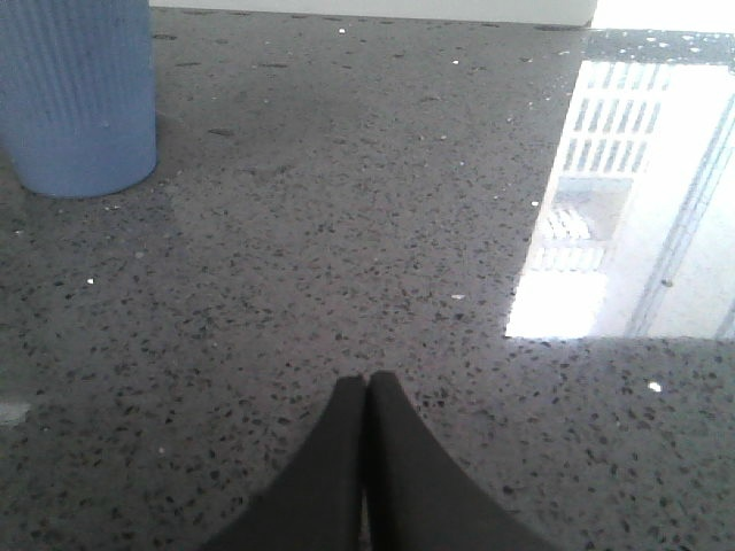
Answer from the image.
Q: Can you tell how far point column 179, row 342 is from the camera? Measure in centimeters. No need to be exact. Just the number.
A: 17
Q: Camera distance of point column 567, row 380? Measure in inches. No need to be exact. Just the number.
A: 7
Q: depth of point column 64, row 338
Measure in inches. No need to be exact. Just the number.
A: 7
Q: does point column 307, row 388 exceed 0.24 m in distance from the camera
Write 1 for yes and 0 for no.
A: 0
